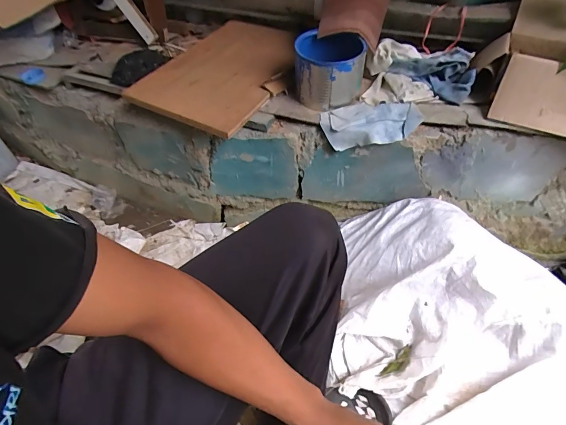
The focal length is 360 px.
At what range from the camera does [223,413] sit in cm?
42.1

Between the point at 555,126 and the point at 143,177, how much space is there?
990mm

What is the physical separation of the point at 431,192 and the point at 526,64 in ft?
1.025

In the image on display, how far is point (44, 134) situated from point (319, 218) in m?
1.050

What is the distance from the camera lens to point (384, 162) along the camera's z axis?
803 millimetres

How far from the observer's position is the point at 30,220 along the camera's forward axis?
23.5 cm

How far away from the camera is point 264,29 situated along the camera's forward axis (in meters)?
1.037

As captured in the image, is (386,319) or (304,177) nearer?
(386,319)

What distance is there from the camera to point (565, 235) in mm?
887

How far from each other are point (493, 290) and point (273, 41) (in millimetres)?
799

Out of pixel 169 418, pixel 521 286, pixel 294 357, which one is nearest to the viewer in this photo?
pixel 169 418

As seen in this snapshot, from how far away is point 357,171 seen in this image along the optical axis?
32.66 inches

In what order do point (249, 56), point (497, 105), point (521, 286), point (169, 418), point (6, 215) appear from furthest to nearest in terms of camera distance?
point (249, 56) → point (497, 105) → point (521, 286) → point (169, 418) → point (6, 215)

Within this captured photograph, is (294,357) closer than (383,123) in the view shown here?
Yes

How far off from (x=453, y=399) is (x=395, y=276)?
0.256m

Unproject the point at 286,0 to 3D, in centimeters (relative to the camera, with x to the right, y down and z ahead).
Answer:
(0.9, -57.8, 96.9)

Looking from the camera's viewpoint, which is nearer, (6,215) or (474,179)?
(6,215)

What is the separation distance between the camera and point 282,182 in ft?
2.896

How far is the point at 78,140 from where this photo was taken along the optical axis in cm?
104.5

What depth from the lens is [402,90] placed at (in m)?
0.807

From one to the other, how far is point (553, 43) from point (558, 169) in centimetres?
27.3

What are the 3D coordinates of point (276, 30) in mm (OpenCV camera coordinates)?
(-17, -519, 1013)

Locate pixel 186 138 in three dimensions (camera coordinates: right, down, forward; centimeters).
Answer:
(-22.9, -17.6, 84.6)
